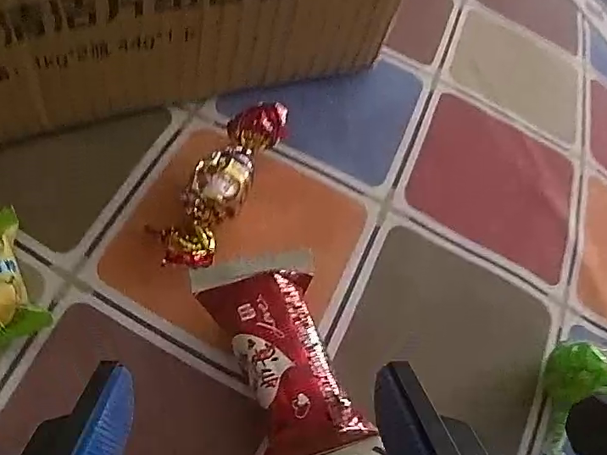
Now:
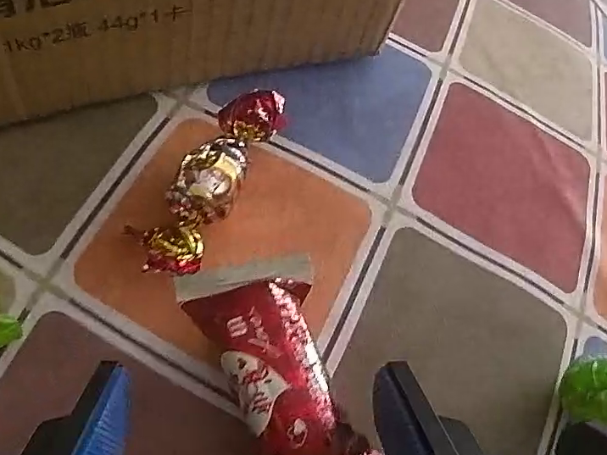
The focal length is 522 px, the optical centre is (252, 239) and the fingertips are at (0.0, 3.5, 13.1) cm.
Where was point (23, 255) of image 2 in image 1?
[50, 253]
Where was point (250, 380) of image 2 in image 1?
[258, 359]
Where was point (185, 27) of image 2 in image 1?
[196, 47]
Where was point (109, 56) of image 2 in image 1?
[128, 73]
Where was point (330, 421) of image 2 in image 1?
[330, 395]
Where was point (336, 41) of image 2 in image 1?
[332, 58]
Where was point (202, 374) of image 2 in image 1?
[214, 358]
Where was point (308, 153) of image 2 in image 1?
[308, 159]
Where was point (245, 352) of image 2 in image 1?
[254, 334]
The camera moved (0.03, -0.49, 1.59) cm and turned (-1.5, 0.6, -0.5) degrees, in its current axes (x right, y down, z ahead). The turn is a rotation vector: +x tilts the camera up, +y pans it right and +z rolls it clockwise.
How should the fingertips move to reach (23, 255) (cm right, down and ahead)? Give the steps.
Same point in image 1: (50, 253)
Lens distortion: too large to triangulate
Estimated depth: about 13.9 cm
Right of the camera: about -6.5 cm
Down from the camera: about 0.5 cm
From the fingertips = (right, down, depth) - fingertips = (-6.5, 0.5, 13.9) - (0.0, 3.5, 13.1) = (-6.5, -3.0, 0.8) cm
Between the fingers? no
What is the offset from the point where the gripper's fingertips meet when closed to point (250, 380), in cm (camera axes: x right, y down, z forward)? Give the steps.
Same point in image 1: (258, 359)
Lens distortion: small
Corrected for the turn = (258, 359) rotated by (1.5, -0.6, 0.5) degrees = (252, 345)
Shift in y = 345 - 380 = -35 px
Pixels from centre = 345 - 239 = 106 px
Depth = (focal length * move down - pixels from centre * move ahead) / shift = (522 * (-0.49) - 106 * 1.59) / (-35) = (-255.78 - 168.54) / (-35) = -424.32 / (-35) = 12.1 cm
Right of the camera = (x - centre x) * depth / focal length = (250 - 252) * 12.1 / 522 = 0.0 cm
Down from the camera = (y - centre y) * depth / focal length = (380 - 239) * 12.1 / 522 = 3.3 cm
From the fingertips = (right, down, depth) - fingertips = (0.0, 3.3, 12.1) - (0.0, 3.5, 13.1) = (0.0, -0.2, -1.0) cm
Between the fingers? yes
